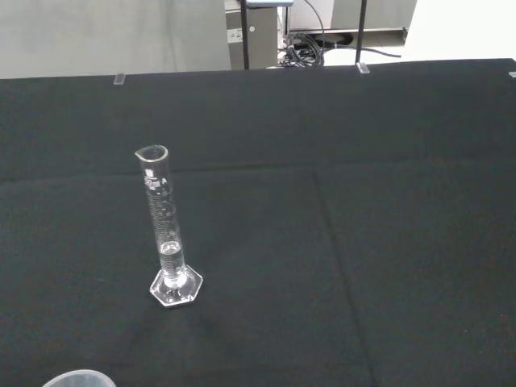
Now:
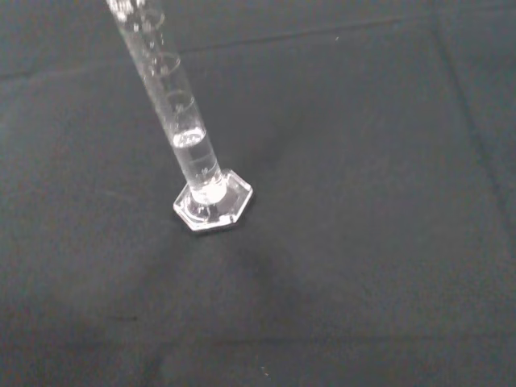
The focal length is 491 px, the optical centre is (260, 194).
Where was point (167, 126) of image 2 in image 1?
[159, 241]
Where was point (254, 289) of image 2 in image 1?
[207, 344]
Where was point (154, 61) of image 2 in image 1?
[163, 209]
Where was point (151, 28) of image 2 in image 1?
[166, 194]
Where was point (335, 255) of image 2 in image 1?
[256, 322]
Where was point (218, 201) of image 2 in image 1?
[181, 287]
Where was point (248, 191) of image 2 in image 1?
[201, 280]
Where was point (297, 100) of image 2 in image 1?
[228, 216]
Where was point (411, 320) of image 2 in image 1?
[300, 359]
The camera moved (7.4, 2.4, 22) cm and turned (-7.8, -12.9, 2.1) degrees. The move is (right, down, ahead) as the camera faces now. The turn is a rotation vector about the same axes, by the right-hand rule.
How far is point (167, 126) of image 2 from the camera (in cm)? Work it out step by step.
Match in image 1: (159, 241)
Lens distortion: small
With the camera's turn undone = (159, 241) rotated by (7.8, 12.9, -2.1) degrees = (272, 175)
Parallax in x = 272 - 167 = 105 px
Pixels from centre = 272 - 260 = 12 px
Depth = (focal length · move right - pixels from centre · move ahead) / parallax = (491 · 7.4 - 12 · 22) / 105 = (3633.4 - 264) / 105 = 3369.4 / 105 = 32.1 cm
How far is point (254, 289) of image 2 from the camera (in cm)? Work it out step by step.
Match in image 1: (207, 344)
Lens distortion: small
With the camera's turn undone = (207, 344) rotated by (7.8, 12.9, -2.1) degrees = (322, 273)
Parallax in x = 322 - 254 = 68 px
Pixels from centre = 322 - 260 = 62 px
Depth = (focal length · move right - pixels from centre · move ahead) / parallax = (491 · 7.4 - 62 · 22) / 68 = (3633.4 - 1364) / 68 = 2269.4 / 68 = 33.4 cm
